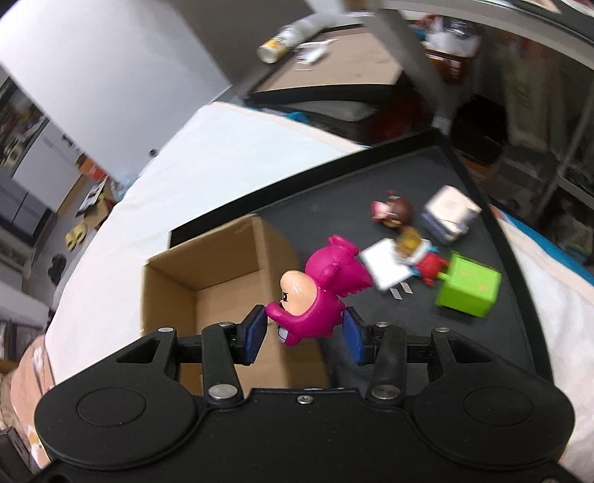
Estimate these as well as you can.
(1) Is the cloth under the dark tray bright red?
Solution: No, the cloth is white.
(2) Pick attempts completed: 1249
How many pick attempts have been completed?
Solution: 1249 pick attempts have been completed.
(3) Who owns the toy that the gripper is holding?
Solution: Can't tell from the photo.
(4) Determine whether the tray at (326, 185) is positioned farther from the camera than the spot at (395, 230). Yes or no?
Solution: yes
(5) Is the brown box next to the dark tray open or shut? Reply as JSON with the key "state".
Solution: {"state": "open"}
